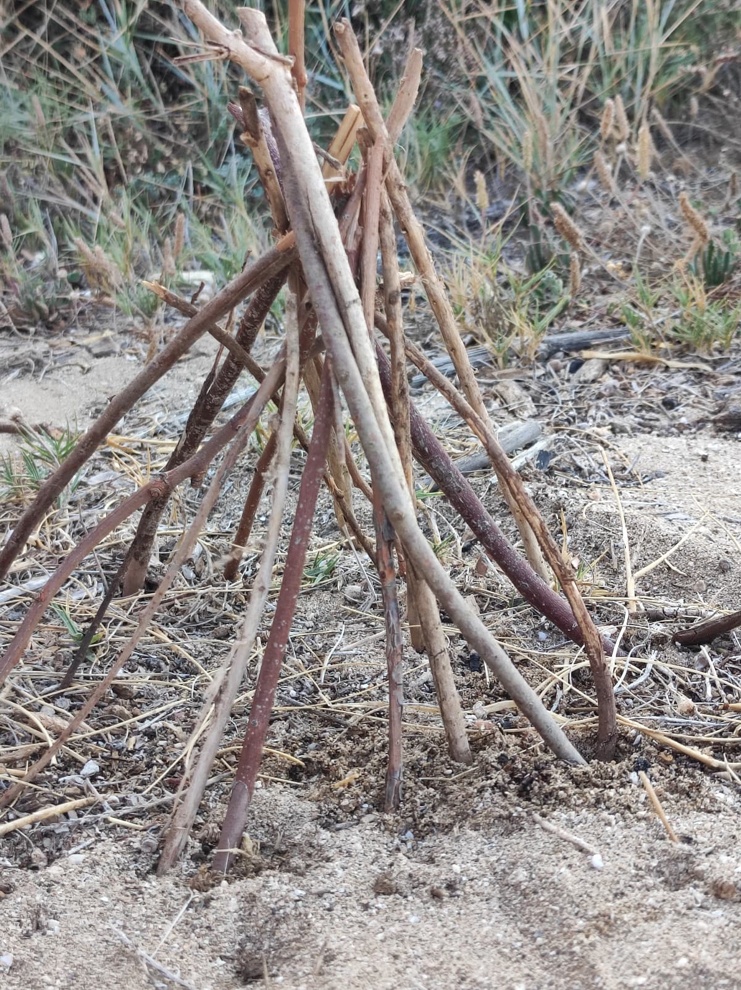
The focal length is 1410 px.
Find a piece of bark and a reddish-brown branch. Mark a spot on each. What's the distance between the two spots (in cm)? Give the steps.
Piece of bark: pixel (578, 339), depth ≈ 153.0 cm
Reddish-brown branch: pixel (278, 636), depth ≈ 79.4 cm
Gap across the image ≈ 37.2 cm
Depth gap = 153.0 − 79.4 = 73.6 cm
Straight-line distance = √(gap across the image² + depth gap²) = √(37.2² + 73.6²) = 82.5 cm
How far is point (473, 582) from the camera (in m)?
1.104
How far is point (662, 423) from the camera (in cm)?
135.9
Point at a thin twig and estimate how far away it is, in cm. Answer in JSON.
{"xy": [657, 805], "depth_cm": 83.4}
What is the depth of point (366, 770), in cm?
89.6
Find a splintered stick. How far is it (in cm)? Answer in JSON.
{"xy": [343, 141], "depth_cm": 84.4}
